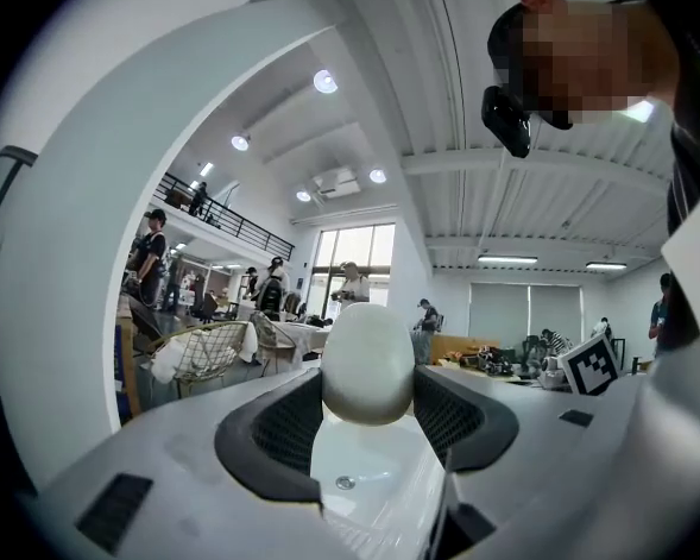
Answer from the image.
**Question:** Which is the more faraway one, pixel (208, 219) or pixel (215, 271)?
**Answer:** pixel (215, 271)

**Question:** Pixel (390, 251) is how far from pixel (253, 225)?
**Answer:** 4.58 m

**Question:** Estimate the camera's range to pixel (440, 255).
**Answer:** 3.90 m

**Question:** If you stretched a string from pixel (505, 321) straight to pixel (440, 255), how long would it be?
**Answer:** 2.50 m

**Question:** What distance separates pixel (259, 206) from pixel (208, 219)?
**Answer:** 1.75 m

